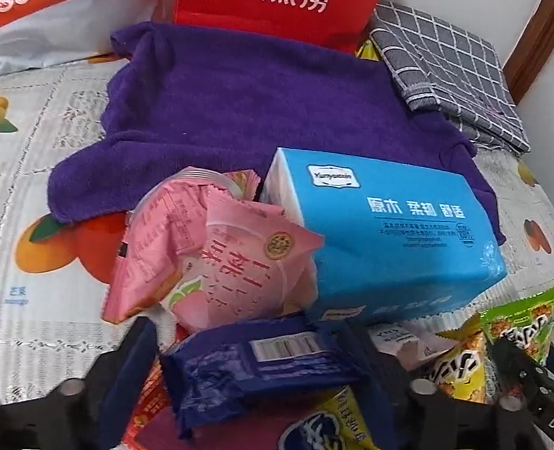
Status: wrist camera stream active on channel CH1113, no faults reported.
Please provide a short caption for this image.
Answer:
A robotic gripper hovers over assorted packaged goods on a patterned table cover.
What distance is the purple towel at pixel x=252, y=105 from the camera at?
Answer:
About 28.2 cm.
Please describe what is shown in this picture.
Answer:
The picture shows a table with a fruit-patterned cover holding a purple towel, a blue pack with Chinese lettering, a checked cloth and several packaged snacks, with dark gripper fingers at the lower edge.
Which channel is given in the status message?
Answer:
CH1113
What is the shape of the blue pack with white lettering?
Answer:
A rectangular block
